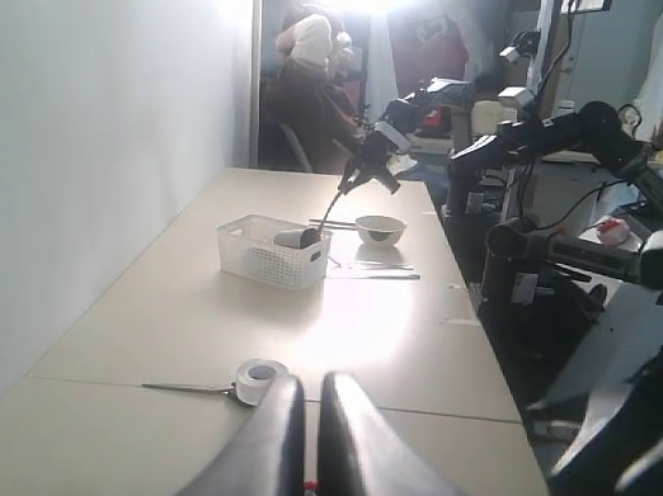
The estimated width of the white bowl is 9.4 cm.
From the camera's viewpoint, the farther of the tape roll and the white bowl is the white bowl.
